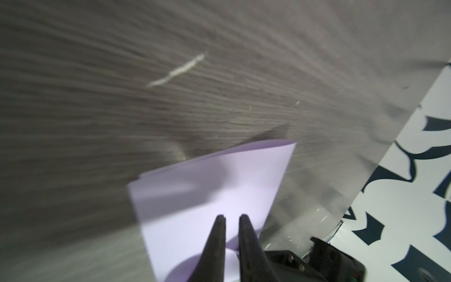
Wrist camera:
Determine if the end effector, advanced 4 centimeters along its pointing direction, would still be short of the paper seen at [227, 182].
No.

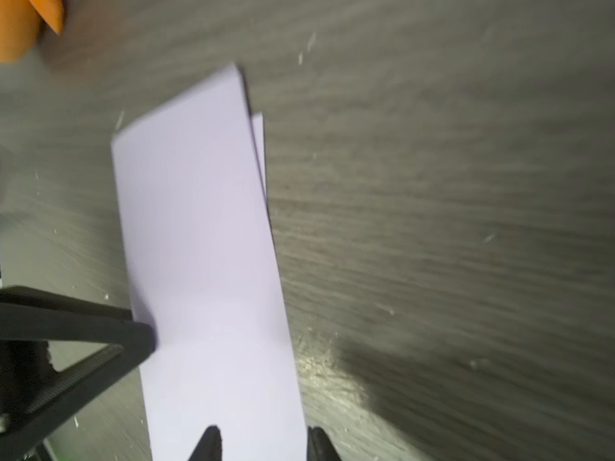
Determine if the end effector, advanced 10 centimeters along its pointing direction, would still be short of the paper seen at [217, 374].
No.

